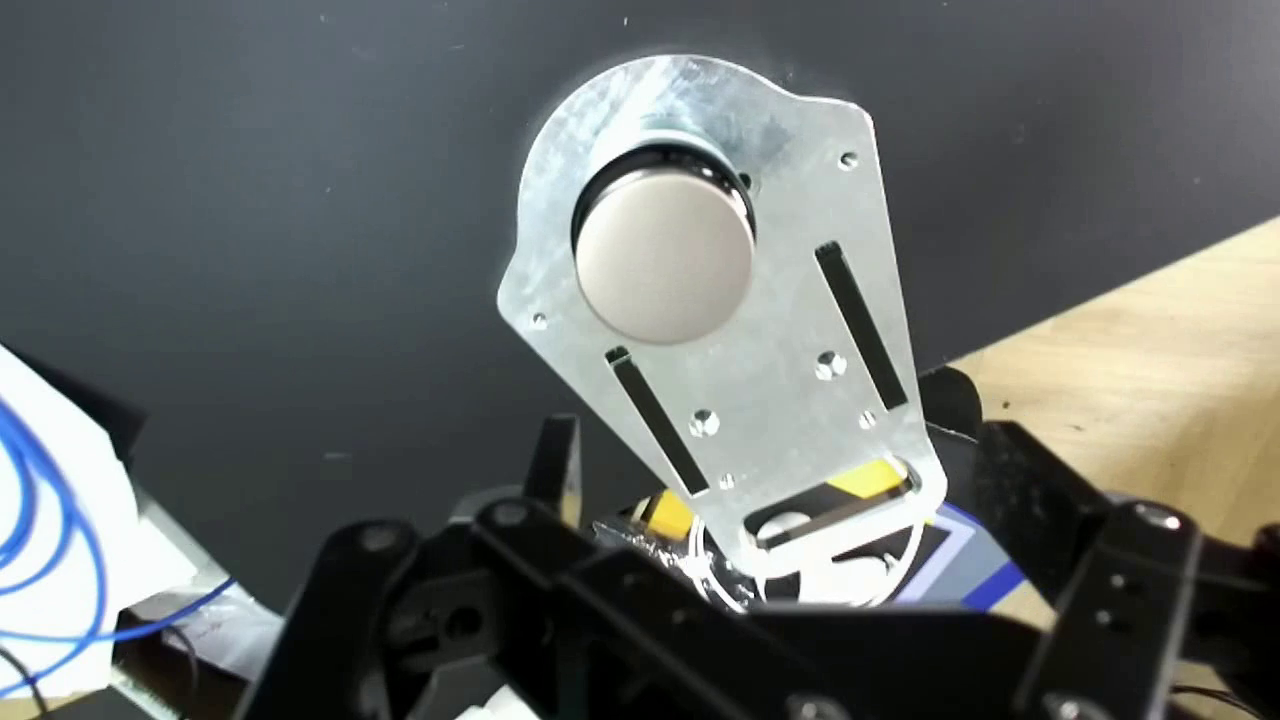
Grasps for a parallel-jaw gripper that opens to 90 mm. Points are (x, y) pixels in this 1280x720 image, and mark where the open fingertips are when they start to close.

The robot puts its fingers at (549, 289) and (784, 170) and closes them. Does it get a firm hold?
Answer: Yes

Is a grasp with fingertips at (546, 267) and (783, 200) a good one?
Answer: Yes

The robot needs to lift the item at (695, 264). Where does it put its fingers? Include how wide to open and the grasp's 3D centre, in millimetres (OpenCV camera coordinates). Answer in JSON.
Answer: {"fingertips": [[541, 237], [773, 222]], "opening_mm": 79, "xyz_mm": [5, -46, 250]}

